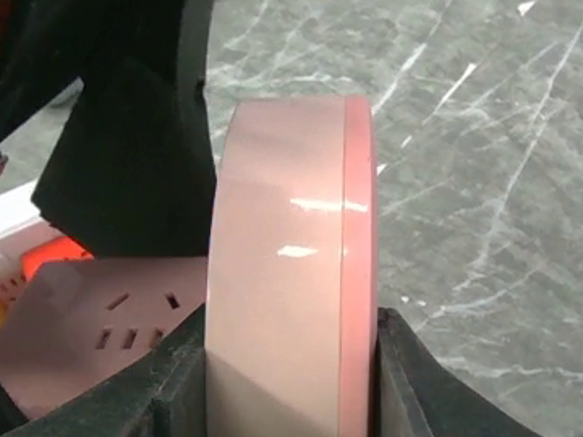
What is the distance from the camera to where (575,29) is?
52.3cm

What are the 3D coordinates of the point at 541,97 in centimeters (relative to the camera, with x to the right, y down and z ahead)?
(18.0, -8.6, 49.7)

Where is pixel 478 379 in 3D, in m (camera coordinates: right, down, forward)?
(0.110, 0.095, 0.406)

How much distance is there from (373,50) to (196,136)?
0.379 m

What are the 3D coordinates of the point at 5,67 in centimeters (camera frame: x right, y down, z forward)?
(-5.1, -2.7, 12.9)

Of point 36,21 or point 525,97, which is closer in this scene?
point 36,21

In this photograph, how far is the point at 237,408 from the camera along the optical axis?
0.387 feet

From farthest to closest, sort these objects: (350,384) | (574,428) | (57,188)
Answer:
(574,428), (57,188), (350,384)

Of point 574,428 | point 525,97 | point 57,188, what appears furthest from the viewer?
point 525,97

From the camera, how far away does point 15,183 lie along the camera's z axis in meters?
0.494

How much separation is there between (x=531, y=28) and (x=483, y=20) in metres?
0.037

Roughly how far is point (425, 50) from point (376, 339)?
0.438 metres

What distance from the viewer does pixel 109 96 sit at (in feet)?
0.559

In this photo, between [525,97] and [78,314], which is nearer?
[78,314]

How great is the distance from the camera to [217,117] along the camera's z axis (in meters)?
0.509

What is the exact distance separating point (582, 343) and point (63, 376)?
341 millimetres

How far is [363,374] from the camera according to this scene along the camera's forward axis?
4.52 inches

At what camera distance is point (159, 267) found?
0.186 m

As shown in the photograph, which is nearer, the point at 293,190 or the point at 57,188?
the point at 293,190

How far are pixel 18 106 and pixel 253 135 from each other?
0.050 m

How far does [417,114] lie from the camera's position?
19.63 inches

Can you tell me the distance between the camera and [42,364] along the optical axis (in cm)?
16.1

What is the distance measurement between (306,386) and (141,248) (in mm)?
92
